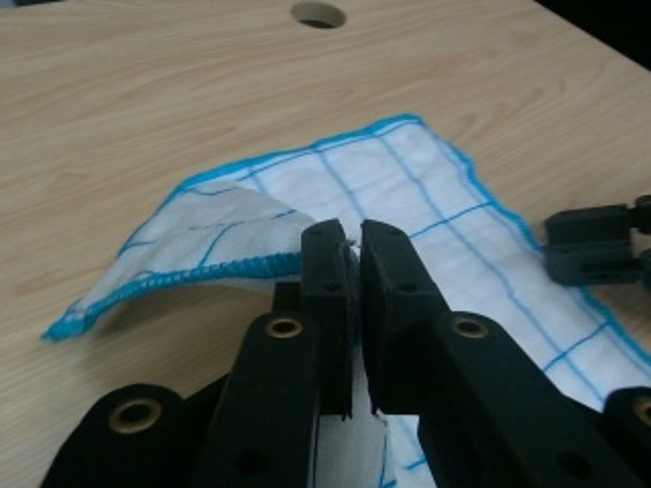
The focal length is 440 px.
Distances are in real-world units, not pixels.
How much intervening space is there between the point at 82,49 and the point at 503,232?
30.9 centimetres

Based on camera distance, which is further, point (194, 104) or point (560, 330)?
point (194, 104)

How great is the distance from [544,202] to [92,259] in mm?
266

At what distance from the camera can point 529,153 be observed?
0.32 meters

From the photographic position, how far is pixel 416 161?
0.29 m

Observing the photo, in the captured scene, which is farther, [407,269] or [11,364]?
[11,364]

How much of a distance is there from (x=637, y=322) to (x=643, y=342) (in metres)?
0.01

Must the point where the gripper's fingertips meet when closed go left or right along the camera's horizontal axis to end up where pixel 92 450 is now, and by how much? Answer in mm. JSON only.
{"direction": "left", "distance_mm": 33}

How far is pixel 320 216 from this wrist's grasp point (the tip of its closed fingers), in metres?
0.14

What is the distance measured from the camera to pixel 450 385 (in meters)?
0.06

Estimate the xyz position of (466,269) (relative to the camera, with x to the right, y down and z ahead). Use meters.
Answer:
(0.076, 0.014, 0.241)

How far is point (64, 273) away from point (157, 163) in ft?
0.27

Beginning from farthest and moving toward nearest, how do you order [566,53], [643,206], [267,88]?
[566,53] → [267,88] → [643,206]

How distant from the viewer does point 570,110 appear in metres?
0.36

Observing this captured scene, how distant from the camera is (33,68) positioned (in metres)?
0.28

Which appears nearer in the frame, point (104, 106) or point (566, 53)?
point (104, 106)

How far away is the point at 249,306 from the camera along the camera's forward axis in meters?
0.21

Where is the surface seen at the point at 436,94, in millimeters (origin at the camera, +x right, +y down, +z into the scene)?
(85, -115, 342)

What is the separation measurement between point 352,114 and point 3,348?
0.793 ft

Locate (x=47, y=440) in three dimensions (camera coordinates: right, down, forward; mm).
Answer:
(-104, 73, 160)

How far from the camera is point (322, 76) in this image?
331 millimetres

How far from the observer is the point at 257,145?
275 millimetres

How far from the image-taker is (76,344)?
18.2cm

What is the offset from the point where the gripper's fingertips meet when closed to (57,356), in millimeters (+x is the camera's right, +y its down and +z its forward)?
(-117, 45, 66)

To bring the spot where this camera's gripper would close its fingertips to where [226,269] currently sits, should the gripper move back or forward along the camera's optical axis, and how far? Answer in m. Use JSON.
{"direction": "forward", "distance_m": 0.049}

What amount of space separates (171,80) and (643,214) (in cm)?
29.5

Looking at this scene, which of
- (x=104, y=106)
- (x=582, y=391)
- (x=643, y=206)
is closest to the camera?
(x=582, y=391)
